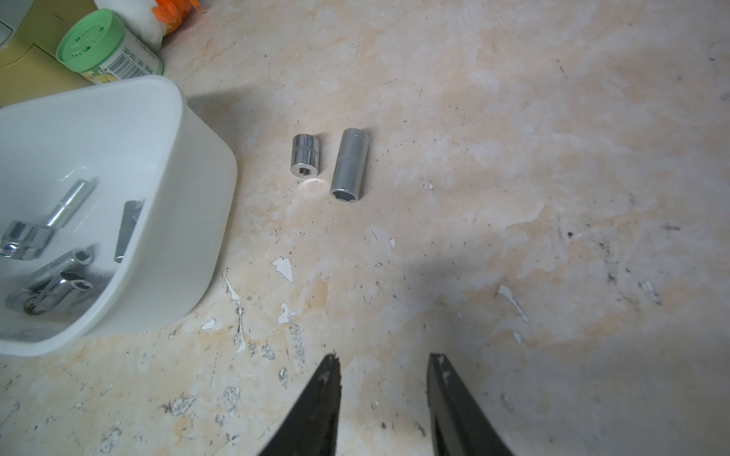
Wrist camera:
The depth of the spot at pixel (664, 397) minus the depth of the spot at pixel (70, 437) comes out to -6 centimetres.
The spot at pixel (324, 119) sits 21 centimetres from the camera.
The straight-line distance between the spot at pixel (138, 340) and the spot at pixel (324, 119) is 21 centimetres.
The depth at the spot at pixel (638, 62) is 17 centimetres.
